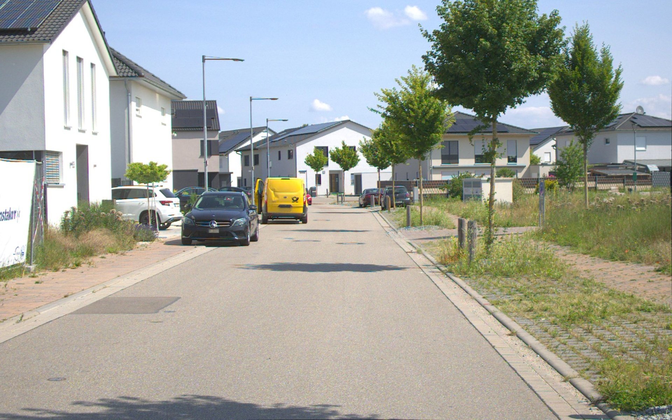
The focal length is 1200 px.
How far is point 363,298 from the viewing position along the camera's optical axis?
652 inches

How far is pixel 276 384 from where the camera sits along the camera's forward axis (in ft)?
30.7

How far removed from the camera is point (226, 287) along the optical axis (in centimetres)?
1834

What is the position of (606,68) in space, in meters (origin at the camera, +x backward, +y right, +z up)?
(-34.93, 7.94, 3.97)

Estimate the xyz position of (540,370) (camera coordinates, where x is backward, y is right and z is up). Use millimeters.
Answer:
(-10152, 1754, -1382)

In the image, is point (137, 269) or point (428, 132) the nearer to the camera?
point (137, 269)

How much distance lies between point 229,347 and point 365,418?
370cm

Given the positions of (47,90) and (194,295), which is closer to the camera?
(194,295)

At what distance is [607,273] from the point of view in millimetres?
19394

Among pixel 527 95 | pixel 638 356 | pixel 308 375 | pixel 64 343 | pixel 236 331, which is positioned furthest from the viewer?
pixel 527 95

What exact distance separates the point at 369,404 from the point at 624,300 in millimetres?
7473

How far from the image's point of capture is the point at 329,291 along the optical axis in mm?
17838

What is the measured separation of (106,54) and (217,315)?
89.7 ft

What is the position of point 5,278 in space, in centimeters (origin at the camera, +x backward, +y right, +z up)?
(-1903, -521, -114)

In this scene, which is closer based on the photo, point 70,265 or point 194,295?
point 194,295

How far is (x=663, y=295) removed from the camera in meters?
15.7

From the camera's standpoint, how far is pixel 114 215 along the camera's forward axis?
30.5 meters

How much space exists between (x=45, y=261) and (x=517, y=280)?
8.58 m

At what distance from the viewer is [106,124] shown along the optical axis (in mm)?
40117

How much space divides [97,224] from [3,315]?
601 inches

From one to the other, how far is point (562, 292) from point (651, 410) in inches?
342

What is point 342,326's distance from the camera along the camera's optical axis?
43.9ft

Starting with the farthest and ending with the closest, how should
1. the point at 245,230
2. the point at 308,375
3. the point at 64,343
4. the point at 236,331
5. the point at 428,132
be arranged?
the point at 428,132 > the point at 245,230 > the point at 236,331 > the point at 64,343 > the point at 308,375
